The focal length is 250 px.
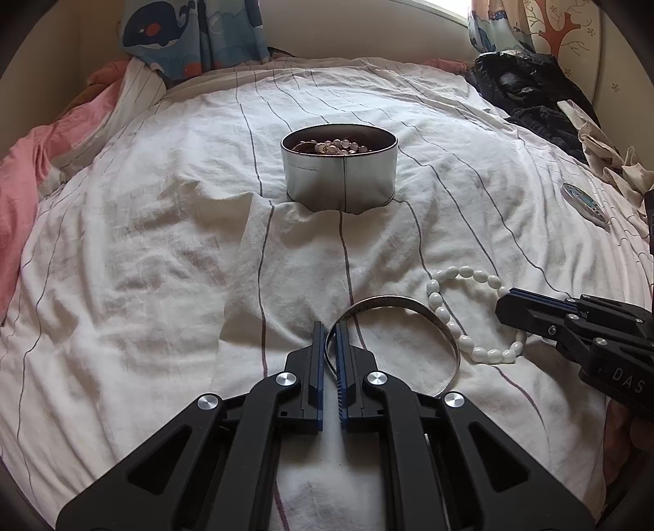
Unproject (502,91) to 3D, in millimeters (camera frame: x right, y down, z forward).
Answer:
(566, -558, 500)

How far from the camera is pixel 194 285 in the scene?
0.13 m

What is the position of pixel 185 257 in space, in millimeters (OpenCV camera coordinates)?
(-85, -6, 138)

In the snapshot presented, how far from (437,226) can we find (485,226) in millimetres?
51

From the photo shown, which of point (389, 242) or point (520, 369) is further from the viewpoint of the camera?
point (389, 242)

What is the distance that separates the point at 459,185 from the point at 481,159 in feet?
0.31

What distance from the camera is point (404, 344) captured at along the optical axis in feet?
0.39

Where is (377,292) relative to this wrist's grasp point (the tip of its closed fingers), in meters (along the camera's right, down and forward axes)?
(0.030, -0.021, 0.007)

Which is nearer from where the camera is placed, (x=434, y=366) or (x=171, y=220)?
(x=434, y=366)

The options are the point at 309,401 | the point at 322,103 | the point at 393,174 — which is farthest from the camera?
the point at 322,103

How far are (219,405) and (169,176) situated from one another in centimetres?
20.3

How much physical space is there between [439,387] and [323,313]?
0.07 metres

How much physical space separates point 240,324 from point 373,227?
0.11 metres

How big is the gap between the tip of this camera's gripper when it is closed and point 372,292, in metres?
0.03

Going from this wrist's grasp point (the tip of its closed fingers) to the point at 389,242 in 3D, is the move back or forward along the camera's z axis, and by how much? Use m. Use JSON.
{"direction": "forward", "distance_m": 0.022}

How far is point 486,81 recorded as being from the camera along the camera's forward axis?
1.731 ft

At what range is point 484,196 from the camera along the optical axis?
20.0 cm

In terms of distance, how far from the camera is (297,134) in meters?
0.21

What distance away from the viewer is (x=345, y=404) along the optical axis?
72 mm

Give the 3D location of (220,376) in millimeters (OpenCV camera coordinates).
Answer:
(-44, 46, 92)

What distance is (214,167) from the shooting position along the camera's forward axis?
0.682 ft

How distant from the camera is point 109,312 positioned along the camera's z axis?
110 millimetres

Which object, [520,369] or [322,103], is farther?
[322,103]

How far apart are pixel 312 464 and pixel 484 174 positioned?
283mm

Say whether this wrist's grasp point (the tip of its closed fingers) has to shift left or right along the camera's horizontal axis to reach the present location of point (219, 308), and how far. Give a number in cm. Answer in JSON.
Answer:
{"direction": "left", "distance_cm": 5.4}

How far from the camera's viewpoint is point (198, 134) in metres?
0.28

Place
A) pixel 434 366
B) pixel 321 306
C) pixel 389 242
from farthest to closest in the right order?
pixel 389 242 > pixel 321 306 > pixel 434 366
